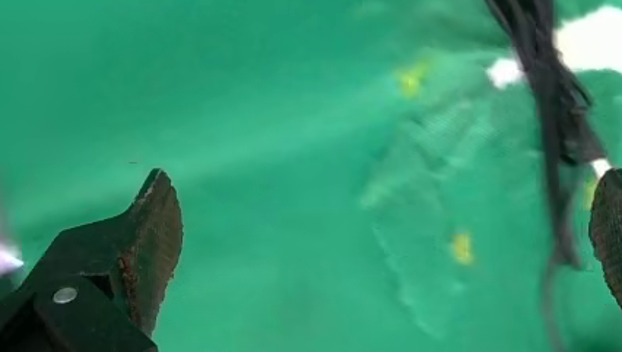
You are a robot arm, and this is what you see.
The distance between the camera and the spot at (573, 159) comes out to 258 millimeters.
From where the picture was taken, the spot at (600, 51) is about 254 millimeters away.
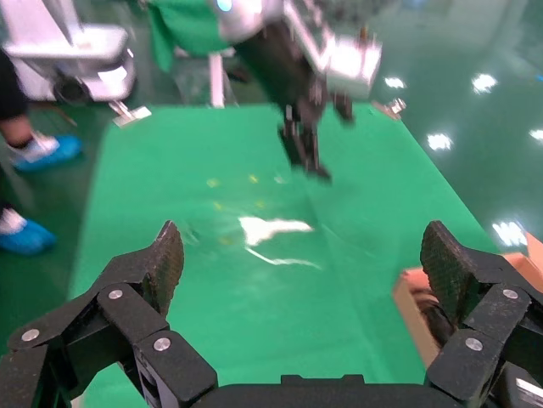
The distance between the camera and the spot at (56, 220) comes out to 1481 millimeters.
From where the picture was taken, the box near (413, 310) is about 418 millimeters away.
